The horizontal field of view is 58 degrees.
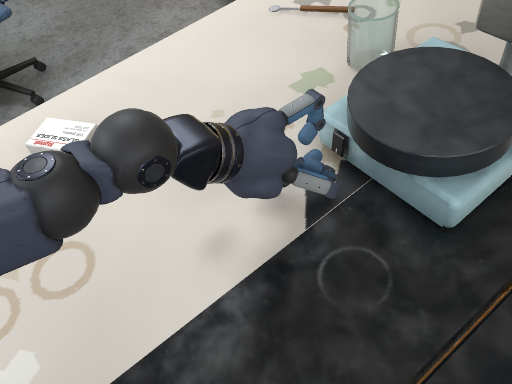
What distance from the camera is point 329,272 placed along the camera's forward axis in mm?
517

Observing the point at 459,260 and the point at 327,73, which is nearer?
the point at 459,260

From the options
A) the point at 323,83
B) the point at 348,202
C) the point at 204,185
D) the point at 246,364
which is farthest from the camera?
the point at 323,83

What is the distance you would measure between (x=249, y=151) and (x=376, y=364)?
240 millimetres

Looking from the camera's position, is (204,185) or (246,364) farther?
(246,364)

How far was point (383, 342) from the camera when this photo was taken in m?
0.461

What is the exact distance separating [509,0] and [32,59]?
248.6cm

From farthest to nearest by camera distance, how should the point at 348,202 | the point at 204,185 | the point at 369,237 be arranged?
1. the point at 348,202
2. the point at 369,237
3. the point at 204,185

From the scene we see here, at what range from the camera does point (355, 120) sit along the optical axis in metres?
0.543

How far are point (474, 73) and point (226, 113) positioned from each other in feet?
1.131

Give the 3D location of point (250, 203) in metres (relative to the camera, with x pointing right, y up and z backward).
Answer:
(-0.007, -0.015, -0.593)

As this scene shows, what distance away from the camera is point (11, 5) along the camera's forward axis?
10.073ft

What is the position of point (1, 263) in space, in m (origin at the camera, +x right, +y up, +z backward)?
(-0.181, -0.051, -0.330)

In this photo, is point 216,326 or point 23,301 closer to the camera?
point 216,326

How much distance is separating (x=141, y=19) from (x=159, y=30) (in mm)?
194

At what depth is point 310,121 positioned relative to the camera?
20.73 inches

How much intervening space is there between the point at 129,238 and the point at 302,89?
347 mm

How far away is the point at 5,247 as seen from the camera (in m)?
0.324

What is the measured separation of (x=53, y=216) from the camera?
1.099 ft

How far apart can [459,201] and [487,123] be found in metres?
0.095

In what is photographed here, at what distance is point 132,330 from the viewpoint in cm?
50.4

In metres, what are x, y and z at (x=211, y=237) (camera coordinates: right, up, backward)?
(-0.055, -0.056, -0.568)

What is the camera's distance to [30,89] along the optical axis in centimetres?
242.6
